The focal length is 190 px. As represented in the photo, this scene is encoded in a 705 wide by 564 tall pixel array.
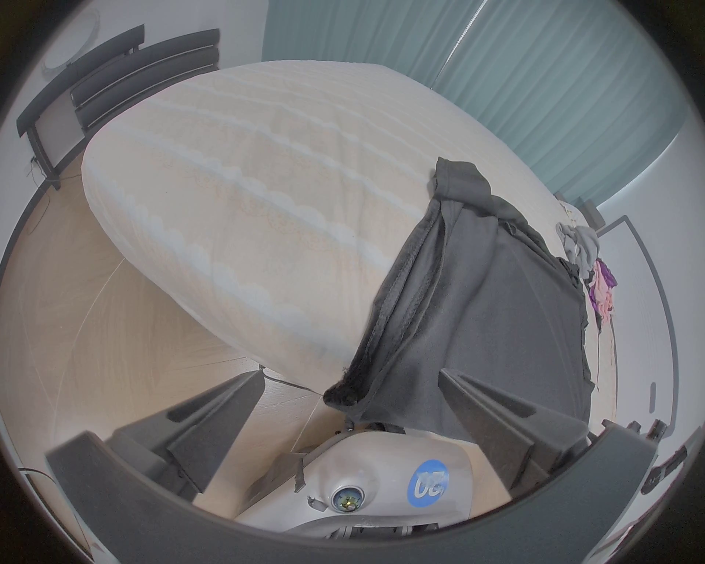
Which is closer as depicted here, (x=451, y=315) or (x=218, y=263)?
(x=218, y=263)

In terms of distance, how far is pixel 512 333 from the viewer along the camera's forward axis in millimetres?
165

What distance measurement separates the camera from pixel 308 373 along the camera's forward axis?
13.5 cm

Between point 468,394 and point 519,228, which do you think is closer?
point 468,394

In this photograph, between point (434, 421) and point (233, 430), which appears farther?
point (434, 421)

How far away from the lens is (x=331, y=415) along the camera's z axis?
1.440 ft

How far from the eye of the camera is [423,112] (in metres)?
0.382

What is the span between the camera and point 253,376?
8.3cm

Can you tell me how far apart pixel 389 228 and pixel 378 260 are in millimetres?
37

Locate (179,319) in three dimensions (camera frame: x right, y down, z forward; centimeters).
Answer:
(-46.1, 10.0, 39.6)

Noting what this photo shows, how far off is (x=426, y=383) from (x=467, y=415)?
0.218 feet

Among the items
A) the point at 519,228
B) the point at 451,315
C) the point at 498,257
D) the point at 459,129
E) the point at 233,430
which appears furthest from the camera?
the point at 459,129

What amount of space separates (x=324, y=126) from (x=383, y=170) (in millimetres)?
107

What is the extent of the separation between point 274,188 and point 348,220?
70 mm

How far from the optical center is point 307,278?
0.422 ft

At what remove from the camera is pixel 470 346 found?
14.3 centimetres

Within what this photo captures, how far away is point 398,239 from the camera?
16.5 centimetres

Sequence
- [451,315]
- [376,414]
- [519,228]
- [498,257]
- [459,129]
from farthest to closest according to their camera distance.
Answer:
[459,129] > [519,228] > [498,257] > [451,315] > [376,414]

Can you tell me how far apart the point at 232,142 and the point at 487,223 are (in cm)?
31.7

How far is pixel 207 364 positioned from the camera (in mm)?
396

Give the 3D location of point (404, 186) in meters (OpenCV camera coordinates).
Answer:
(0.060, -0.110, 0.201)

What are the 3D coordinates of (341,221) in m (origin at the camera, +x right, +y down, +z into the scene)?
(-0.009, -0.051, 0.154)
